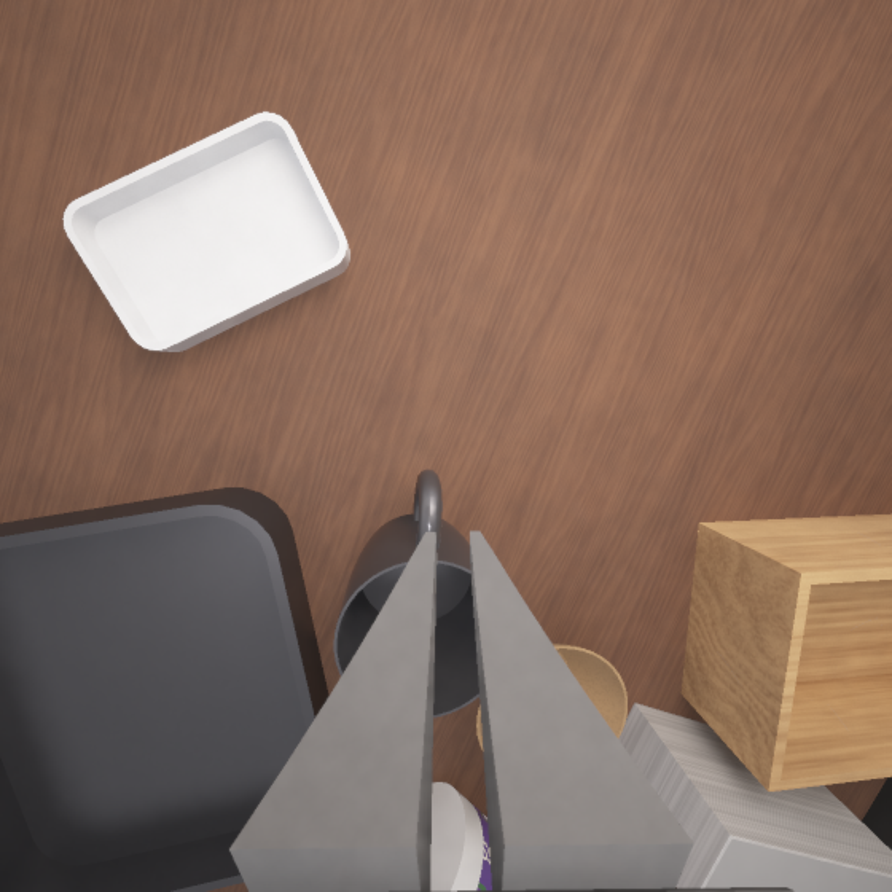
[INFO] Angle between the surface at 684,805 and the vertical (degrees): 0
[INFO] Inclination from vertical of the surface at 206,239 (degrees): 90
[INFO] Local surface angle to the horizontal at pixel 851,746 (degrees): 90
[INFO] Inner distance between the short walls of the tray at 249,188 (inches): 3.9
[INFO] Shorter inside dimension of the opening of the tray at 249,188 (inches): 2.4
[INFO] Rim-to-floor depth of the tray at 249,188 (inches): 0.5
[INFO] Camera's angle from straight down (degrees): 12
